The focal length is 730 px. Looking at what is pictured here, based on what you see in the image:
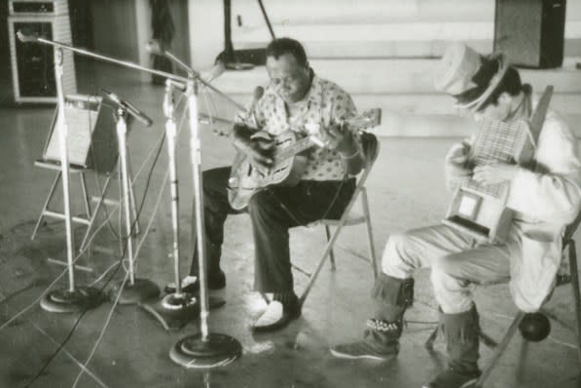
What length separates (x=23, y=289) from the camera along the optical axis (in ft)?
13.2

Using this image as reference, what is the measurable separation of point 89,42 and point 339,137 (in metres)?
12.9

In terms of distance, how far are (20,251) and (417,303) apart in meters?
2.49

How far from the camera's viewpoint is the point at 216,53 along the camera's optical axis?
1127 cm

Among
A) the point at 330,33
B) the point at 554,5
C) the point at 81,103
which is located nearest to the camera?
the point at 81,103

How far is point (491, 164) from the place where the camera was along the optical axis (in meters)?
2.77

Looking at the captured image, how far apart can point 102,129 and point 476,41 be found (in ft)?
19.7

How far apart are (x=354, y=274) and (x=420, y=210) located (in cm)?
132

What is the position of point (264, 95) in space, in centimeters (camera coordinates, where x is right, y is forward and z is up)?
(-14, 384, 52)

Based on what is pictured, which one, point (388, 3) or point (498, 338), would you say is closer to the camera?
point (498, 338)

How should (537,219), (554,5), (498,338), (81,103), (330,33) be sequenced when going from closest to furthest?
(537,219)
(498,338)
(81,103)
(554,5)
(330,33)

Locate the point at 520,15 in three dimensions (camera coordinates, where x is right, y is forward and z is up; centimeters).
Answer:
(253, 804, 197)

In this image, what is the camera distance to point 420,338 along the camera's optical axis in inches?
134

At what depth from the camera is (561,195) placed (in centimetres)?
259

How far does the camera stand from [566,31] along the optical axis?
376 inches

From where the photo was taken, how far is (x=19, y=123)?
862 cm

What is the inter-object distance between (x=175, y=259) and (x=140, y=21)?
1034cm

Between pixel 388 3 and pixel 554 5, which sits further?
pixel 388 3

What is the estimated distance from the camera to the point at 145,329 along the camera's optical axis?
140 inches

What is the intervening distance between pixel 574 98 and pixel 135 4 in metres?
8.25

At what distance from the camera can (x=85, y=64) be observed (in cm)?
1422

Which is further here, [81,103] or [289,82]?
[81,103]

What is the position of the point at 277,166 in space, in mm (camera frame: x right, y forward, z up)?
(-63, 3618, 137)
